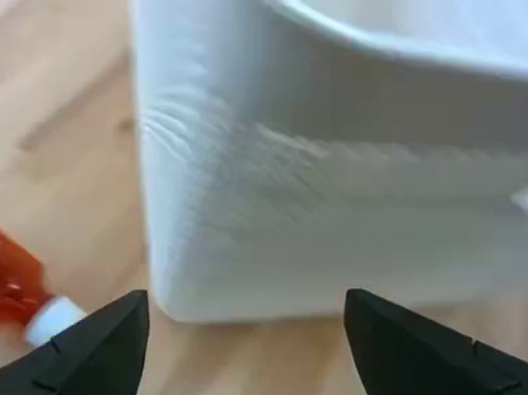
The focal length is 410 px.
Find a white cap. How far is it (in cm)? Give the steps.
Position in the image: (52, 320)
Opposite edges: (26, 334), (74, 304)
Size in pixels = √((74 - 26)² + (334 - 304)²) = 57 px
Real size ≈ 2.8 cm
Distance = focal length · real size / size in pixels = 410 · 2.8 / 57 = 20.1 cm
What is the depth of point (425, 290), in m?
0.243
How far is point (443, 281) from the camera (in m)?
0.230
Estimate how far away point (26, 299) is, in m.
0.224
